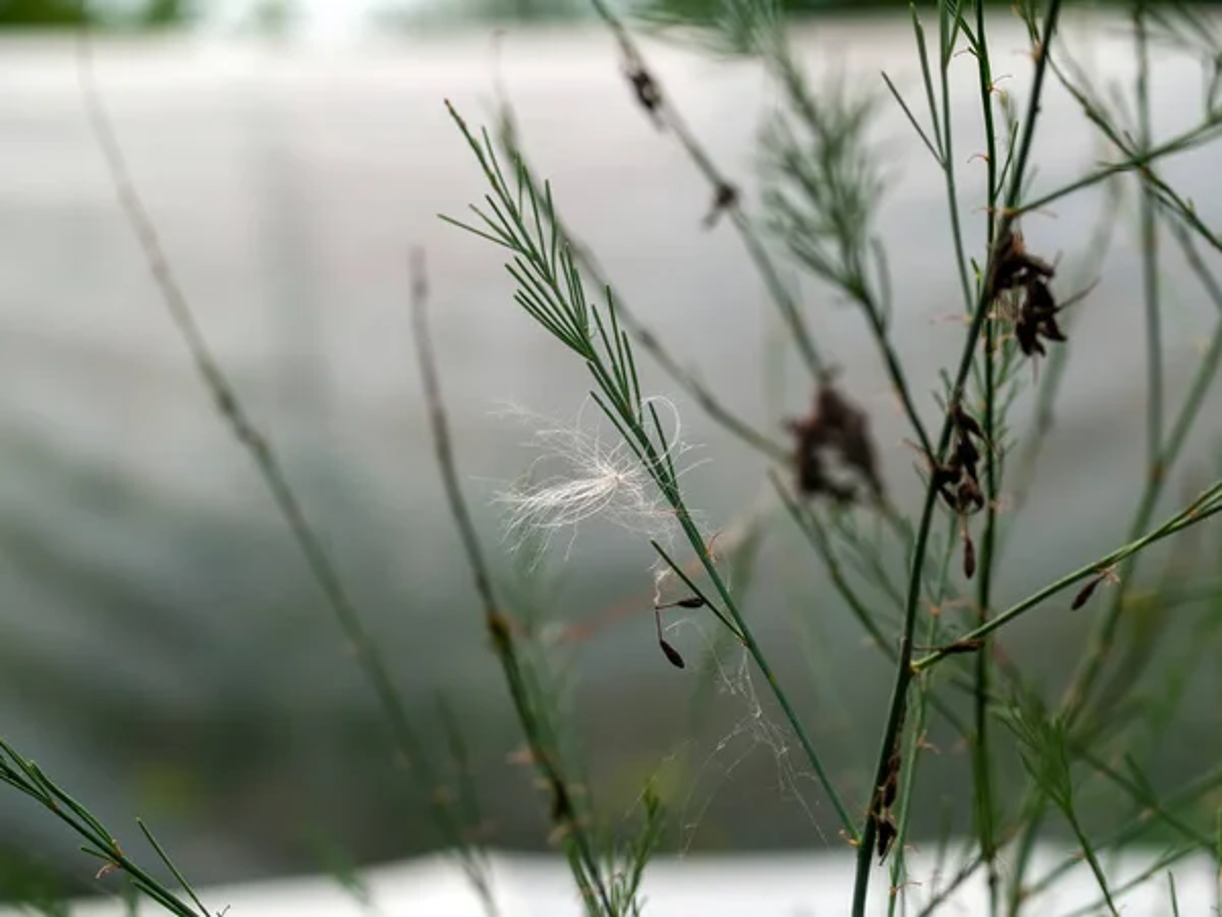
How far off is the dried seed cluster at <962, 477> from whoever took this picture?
about 13.5 inches
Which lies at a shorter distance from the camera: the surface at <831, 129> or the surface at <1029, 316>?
the surface at <1029, 316>
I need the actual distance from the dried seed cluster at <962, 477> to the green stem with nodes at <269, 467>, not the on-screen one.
about 7.8 inches
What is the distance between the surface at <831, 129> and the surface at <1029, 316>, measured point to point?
about 8.5 inches
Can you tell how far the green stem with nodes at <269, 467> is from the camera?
about 19.6 inches
